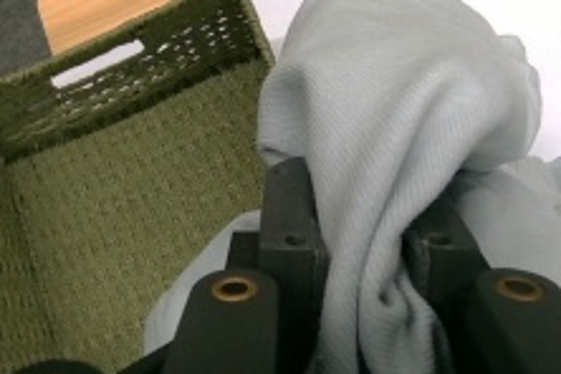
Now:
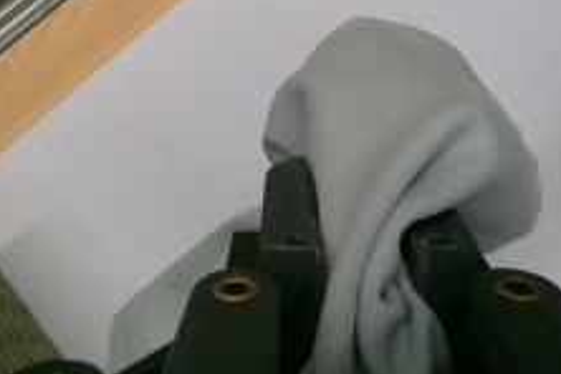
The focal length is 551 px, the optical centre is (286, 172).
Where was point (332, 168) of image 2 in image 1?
moved
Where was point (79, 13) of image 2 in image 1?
out of view
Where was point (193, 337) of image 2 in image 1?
on the gripper
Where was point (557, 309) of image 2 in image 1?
on the gripper
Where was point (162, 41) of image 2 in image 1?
out of view
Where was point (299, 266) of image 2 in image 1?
on the gripper
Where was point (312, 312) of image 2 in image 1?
on the gripper
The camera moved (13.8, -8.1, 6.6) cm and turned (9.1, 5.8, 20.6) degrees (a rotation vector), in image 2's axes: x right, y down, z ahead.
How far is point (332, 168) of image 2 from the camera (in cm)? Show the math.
In image 1: it moved, so can't triangulate
Depth by eye ≈ 9.6 cm
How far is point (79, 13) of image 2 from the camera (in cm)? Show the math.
In image 1: out of view, so can't triangulate
Depth by eye ≈ 51.0 cm
